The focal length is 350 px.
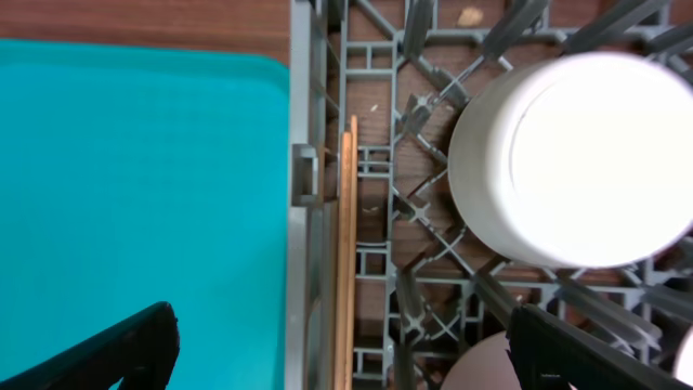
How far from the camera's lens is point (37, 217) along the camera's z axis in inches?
11.31

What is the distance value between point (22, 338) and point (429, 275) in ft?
1.108

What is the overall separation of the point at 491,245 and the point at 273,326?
0.169m

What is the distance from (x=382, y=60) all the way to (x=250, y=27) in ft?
0.345

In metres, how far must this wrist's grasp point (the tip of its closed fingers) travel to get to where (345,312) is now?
0.149

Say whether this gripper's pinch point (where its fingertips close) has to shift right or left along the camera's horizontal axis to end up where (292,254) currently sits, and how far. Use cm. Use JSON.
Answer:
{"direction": "left", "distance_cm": 2.3}

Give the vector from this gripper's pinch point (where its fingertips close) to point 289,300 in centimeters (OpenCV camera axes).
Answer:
(-2.5, 1.5, 6.9)

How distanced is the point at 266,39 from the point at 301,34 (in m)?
0.119

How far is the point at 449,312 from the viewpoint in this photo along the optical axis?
0.233 metres

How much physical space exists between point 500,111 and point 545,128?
0.020 m

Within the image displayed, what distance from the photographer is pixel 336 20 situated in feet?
0.795

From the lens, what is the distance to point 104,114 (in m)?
0.279

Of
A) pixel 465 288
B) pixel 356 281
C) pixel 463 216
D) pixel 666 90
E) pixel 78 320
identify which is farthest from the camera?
pixel 78 320

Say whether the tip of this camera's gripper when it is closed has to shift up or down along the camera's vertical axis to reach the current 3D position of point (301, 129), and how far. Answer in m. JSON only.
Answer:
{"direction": "up", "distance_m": 0.064}

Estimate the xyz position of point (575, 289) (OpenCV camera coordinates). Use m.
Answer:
(0.141, 0.058, 0.211)

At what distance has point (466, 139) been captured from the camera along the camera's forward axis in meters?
0.185

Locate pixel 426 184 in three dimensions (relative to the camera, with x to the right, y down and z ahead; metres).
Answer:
(0.056, -0.006, 0.240)

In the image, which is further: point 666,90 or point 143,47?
point 143,47

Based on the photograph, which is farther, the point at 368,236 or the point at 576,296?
the point at 368,236

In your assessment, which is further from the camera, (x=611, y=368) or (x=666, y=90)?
(x=666, y=90)

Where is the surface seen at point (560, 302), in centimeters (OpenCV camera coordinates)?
(14.3, 7.2, 22.9)

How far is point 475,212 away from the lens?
184 millimetres

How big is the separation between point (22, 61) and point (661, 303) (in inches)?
19.25

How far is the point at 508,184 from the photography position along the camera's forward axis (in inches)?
6.24

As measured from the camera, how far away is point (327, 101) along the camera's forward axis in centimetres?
20.8

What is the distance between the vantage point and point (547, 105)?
154mm

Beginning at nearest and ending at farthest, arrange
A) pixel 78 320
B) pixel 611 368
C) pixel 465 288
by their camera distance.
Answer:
pixel 611 368 → pixel 465 288 → pixel 78 320
